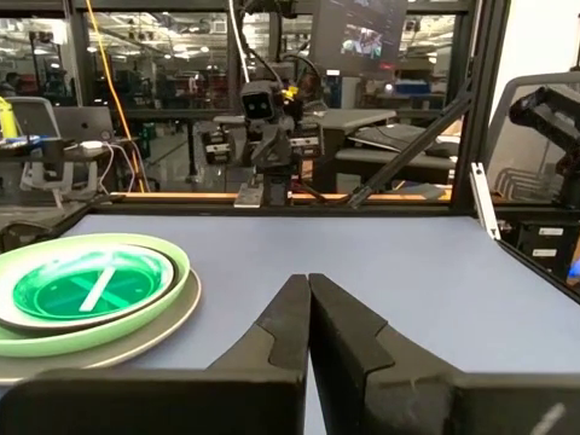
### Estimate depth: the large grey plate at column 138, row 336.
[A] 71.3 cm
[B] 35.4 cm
B

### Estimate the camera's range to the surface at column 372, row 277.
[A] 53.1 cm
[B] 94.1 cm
A

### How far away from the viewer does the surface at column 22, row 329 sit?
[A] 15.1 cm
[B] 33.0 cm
B

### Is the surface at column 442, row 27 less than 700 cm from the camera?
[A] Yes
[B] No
A

